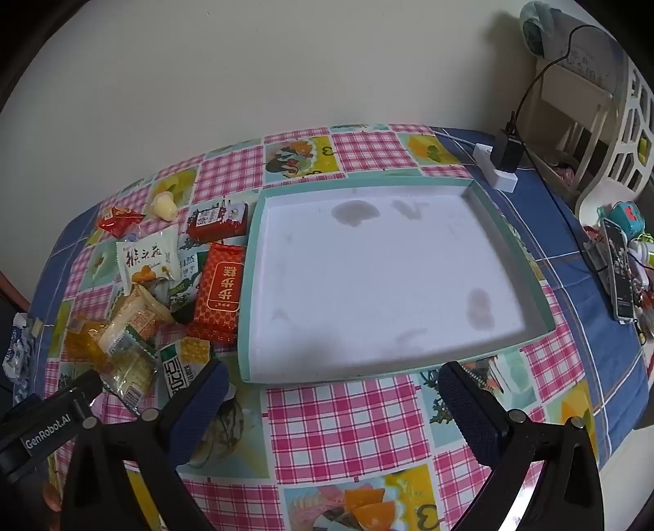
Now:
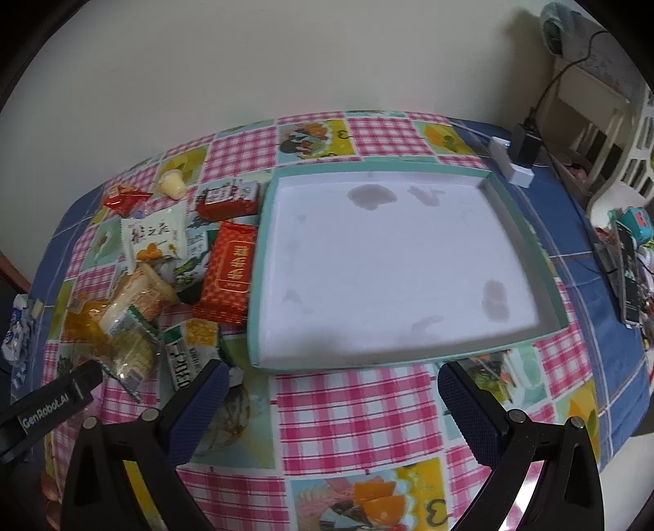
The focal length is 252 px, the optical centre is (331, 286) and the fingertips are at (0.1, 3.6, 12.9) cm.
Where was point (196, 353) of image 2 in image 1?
[191, 370]
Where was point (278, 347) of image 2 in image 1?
[268, 363]
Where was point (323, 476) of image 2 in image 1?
[314, 484]
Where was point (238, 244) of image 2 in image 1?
[227, 265]
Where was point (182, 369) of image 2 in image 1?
[177, 385]
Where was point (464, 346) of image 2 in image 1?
[450, 355]
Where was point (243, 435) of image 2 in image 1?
[237, 447]
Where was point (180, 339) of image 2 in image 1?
[175, 357]
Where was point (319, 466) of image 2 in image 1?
[310, 475]
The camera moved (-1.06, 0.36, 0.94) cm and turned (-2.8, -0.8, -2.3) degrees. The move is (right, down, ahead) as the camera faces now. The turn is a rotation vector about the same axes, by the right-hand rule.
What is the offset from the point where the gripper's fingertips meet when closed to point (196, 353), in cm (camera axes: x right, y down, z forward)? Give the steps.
Match in image 1: (191, 370)
Lens distortion: too large to triangulate
Estimated depth ≈ 17.4 cm
Right of the camera ≈ -10.6 cm
Down from the camera ≈ 5.2 cm
Offset = (right, down, depth) − fingertips = (-10.6, 5.2, 17.4) − (0.1, 3.6, 12.9) = (-10.7, 1.6, 4.5) cm
If I closed now, would that point be between the fingertips? no
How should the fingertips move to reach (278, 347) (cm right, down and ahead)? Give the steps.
Match in image 1: (268, 363)
Lens distortion: small
Corrected for the turn = (268, 363) rotated by (2.8, 0.8, 2.3) degrees = (270, 347)
Disparity in x = 270 − 278 = -8 px, too small to triangulate
Estimated depth ≈ 20.0 cm
Right of the camera ≈ -4.4 cm
Down from the camera ≈ 5.0 cm
Offset = (right, down, depth) − fingertips = (-4.4, 5.0, 20.0) − (0.1, 3.6, 12.9) = (-4.5, 1.4, 7.1) cm
If I closed now, would that point be between the fingertips? no
